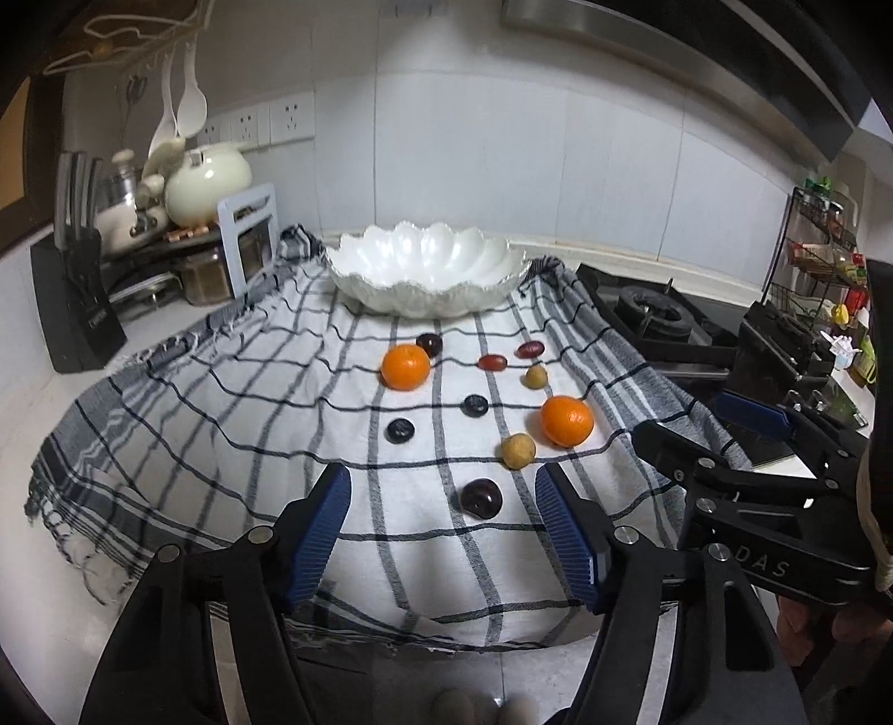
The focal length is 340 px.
**If the hand sits mid-frame, which side of it, right or left, has less room to spare because of the checked cloth @ (x=234, y=423)?**
Left

**Is the white rack @ (x=248, y=239) closer to the left or right edge of the photo?**
Left

**Suppose someone pokes the checked cloth @ (x=234, y=423) so it slides right in the picture; does it go toward the centre or away from the centre of the frame?**
Toward the centre

**Pulling the cream pot @ (x=206, y=184) toward the side edge of the photo it's farthest from: left or right?**
Right

